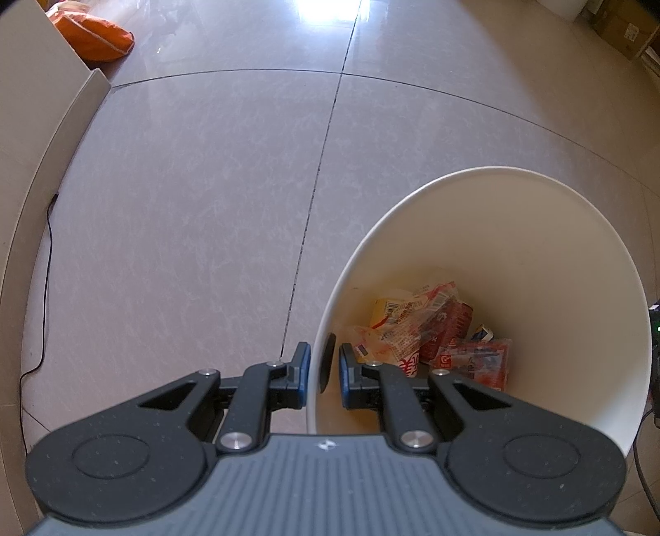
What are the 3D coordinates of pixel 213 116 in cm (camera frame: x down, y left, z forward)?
(-26.2, 19.3, 43.7)

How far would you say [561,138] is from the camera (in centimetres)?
42.9

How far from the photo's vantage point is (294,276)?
38.3 centimetres

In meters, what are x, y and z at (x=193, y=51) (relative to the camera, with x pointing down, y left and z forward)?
(-0.476, 0.291, 0.481)

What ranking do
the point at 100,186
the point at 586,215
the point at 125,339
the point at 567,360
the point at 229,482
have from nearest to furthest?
1. the point at 229,482
2. the point at 586,215
3. the point at 567,360
4. the point at 125,339
5. the point at 100,186

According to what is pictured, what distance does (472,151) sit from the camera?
41.8cm

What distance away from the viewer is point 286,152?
0.418m

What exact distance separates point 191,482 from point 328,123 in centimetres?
46.7

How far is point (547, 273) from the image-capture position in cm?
18.2

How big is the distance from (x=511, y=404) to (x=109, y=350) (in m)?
0.489

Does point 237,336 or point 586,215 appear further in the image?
point 237,336

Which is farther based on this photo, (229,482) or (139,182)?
(139,182)

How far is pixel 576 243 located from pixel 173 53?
76.2cm

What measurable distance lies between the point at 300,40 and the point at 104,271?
0.550 meters

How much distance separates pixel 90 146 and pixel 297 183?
46.0cm

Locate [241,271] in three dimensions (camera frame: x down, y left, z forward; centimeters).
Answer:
(-0.3, 11.3, 38.5)

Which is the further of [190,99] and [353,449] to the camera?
[190,99]

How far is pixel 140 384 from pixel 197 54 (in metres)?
0.626

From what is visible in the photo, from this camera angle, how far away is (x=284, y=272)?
385mm

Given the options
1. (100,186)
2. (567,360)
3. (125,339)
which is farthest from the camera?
(100,186)

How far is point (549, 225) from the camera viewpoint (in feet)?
0.498

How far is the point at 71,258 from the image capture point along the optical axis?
0.396 m

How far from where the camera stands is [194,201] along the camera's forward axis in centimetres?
40.7
